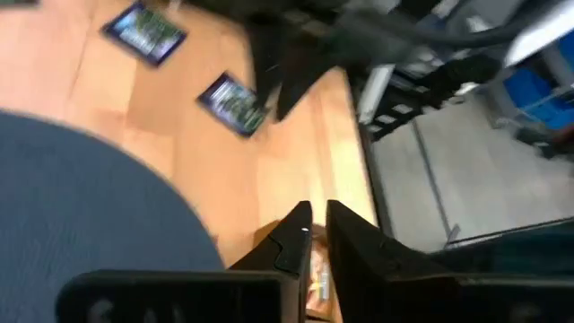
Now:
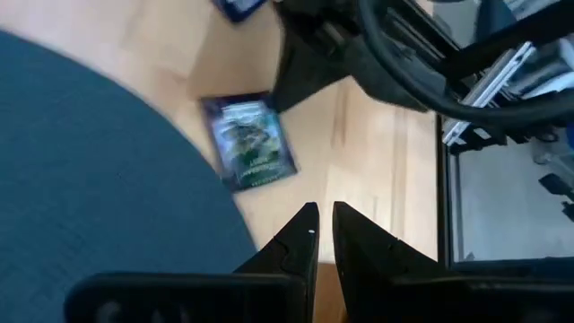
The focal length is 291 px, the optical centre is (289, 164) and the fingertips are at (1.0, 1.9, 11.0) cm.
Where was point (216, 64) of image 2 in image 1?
[146, 100]
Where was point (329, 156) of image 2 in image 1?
[256, 152]
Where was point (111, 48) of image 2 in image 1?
[61, 103]
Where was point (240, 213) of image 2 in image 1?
[197, 217]
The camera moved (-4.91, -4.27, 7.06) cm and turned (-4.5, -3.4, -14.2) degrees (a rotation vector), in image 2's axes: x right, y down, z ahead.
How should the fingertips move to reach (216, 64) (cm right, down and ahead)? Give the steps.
In image 1: (146, 100)
Lens distortion: small
Without the rotation = (146, 100) rotated by (4.5, 3.4, 14.2) degrees = (186, 46)
Parallax in x = 186 - 216 = -30 px
Pixels from centre = 186 - 289 = -103 px
Depth = (focal length × move right - pixels from centre × move ahead) / parallax = (291 × (-4.91) - (-103) × 7.06) / (-30) = (-1428.81 - (-727.18)) / (-30) = -701.63 / (-30) = 23.4 cm
Right of the camera = (x - centre x) × depth / focal length = (216 - 289) × 23.4 / 291 = -5.9 cm
Down from the camera = (y - centre y) × depth / focal length = (64 - 164) × 23.4 / 291 = -8.0 cm
Offset = (right, down, depth) - fingertips = (-5.9, -8.0, 23.4) - (1.0, 1.9, 11.0) = (-6.9, -9.9, 12.4) cm
Would closing now pinch that exact spot? no
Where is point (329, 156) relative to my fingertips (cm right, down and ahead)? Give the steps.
In image 1: (256, 152)
Lens distortion: small
Without the rotation = (256, 152) rotated by (4.5, 3.4, 14.2) degrees = (280, 124)
Parallax in x = 280 - 329 = -49 px
Pixels from centre = 280 - 289 = -9 px
Depth = (focal length × move right - pixels from centre × move ahead) / parallax = (291 × (-4.91) - (-9) × 7.06) / (-49) = (-1428.81 - (-63.54)) / (-49) = -1365.27 / (-49) = 27.9 cm
Right of the camera = (x - centre x) × depth / focal length = (329 - 289) × 27.9 / 291 = 3.8 cm
Down from the camera = (y - centre y) × depth / focal length = (156 - 164) × 27.9 / 291 = -0.8 cm
Offset = (right, down, depth) - fingertips = (3.8, -0.8, 27.9) - (1.0, 1.9, 11.0) = (2.8, -2.7, 16.9) cm
Would closing now pinch that exact spot? no
